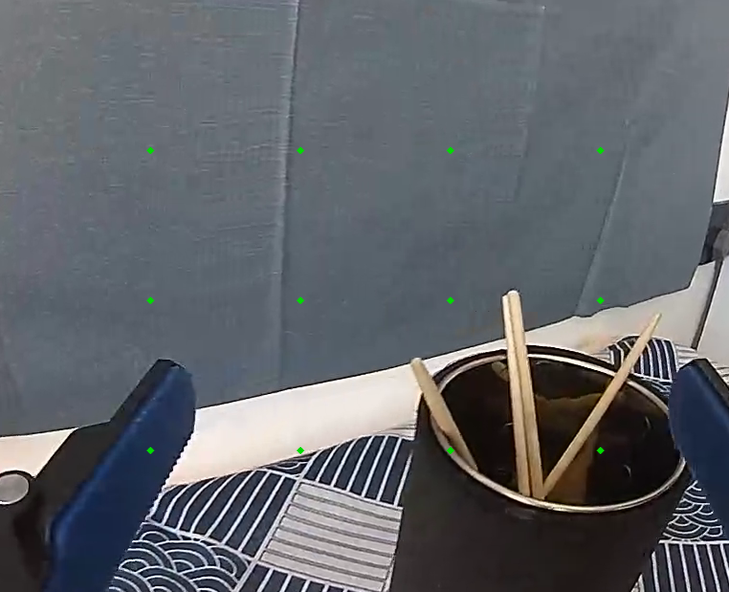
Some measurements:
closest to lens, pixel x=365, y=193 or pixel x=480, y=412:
pixel x=480, y=412
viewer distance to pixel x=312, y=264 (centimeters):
41.9
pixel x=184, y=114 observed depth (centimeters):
32.7
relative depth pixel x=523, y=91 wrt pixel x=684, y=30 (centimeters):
-7.7
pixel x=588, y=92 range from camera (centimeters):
48.0
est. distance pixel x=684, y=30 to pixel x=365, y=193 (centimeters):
41.4
